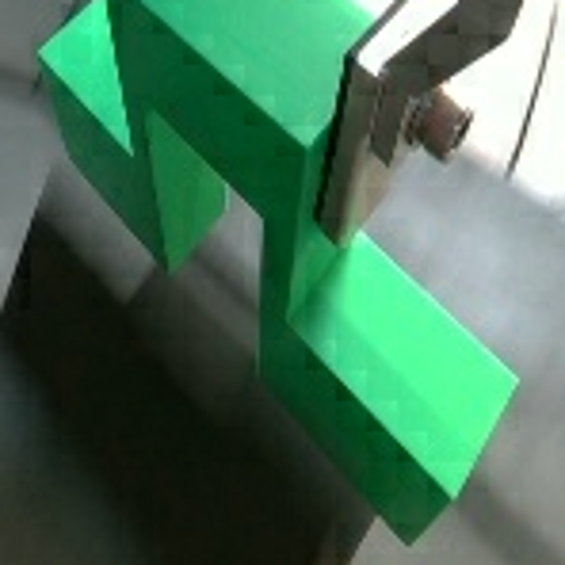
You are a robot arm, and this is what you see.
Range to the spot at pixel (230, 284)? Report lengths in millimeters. approx. 220 mm
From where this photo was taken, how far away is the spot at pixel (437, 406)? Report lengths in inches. approx. 6.2 in
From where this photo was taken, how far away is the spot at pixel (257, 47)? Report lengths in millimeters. approx. 123 mm
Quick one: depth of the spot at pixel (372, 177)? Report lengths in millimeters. approx. 123 mm
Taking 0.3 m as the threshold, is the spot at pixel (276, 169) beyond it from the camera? no
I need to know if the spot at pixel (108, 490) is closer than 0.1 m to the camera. no
